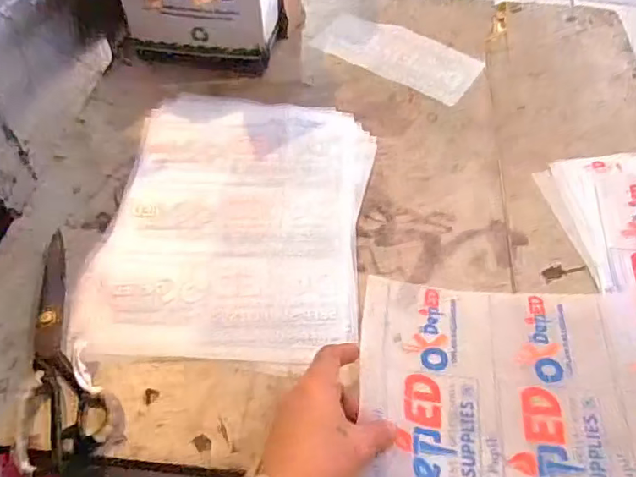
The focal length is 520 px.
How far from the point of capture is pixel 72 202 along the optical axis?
1.953ft

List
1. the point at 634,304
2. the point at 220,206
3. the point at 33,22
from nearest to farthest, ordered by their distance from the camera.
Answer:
1. the point at 634,304
2. the point at 220,206
3. the point at 33,22

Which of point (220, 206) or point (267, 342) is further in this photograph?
point (220, 206)

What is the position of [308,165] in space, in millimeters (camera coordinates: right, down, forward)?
(-12, -89, 638)

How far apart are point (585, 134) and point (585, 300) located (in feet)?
0.866

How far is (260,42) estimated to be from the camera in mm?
701

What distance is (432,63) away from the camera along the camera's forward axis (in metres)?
0.761

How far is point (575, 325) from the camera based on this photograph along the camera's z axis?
49.3 cm

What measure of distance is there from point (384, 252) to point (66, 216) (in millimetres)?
352

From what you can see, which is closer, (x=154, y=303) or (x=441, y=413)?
(x=441, y=413)

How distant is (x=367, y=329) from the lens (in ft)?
1.653

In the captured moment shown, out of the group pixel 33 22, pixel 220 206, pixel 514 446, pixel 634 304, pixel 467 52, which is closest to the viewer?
pixel 514 446

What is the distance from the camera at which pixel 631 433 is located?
0.428m

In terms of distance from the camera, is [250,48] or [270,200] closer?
[270,200]

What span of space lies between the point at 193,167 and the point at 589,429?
1.595 feet

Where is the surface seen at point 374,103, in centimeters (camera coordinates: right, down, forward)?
(7.7, -18.4, 70.9)

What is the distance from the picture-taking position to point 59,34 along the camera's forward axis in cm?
71.9

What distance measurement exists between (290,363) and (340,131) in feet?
1.062

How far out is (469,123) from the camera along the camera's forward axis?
0.699 m

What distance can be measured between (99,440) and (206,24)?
1.678ft

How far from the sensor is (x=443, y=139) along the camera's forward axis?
0.682 m

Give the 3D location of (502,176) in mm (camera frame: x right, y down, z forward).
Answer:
(229, -77, 640)

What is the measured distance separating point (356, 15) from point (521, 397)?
2.086 feet
